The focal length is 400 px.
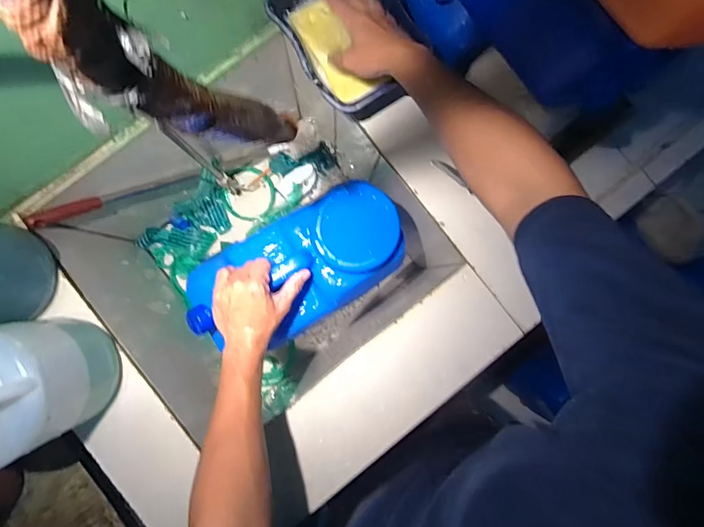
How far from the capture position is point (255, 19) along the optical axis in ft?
2.013

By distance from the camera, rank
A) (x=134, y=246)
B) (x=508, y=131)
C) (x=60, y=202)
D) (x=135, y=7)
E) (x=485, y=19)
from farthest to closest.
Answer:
(x=134, y=246) → (x=60, y=202) → (x=485, y=19) → (x=135, y=7) → (x=508, y=131)

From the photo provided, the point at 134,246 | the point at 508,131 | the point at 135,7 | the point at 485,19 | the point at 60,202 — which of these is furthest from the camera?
the point at 134,246

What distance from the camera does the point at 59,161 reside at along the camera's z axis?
60.5 centimetres

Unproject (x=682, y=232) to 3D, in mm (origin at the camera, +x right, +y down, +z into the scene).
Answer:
(893, -83, 1081)

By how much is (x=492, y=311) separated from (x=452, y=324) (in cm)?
6.7

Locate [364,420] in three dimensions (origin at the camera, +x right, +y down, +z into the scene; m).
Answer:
(0.020, 0.239, 0.607)

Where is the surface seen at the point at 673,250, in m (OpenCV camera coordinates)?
(0.884, -0.036, 1.102)

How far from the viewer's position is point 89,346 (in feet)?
1.747

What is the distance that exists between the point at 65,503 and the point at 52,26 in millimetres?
786

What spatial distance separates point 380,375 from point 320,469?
0.163 meters

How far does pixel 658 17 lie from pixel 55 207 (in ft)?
2.597

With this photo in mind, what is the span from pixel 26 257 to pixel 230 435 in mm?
368

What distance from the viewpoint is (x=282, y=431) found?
0.595 metres

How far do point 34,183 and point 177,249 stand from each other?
1.228 ft

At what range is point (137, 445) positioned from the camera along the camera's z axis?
590mm

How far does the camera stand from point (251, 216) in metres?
0.982

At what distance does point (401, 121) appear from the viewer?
62.4 centimetres

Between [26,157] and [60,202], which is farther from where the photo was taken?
[60,202]

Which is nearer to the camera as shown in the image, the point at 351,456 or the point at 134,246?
the point at 351,456

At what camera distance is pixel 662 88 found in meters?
0.797

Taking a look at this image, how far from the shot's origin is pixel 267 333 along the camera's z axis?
20.23 inches

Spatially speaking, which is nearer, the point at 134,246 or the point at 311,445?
the point at 311,445
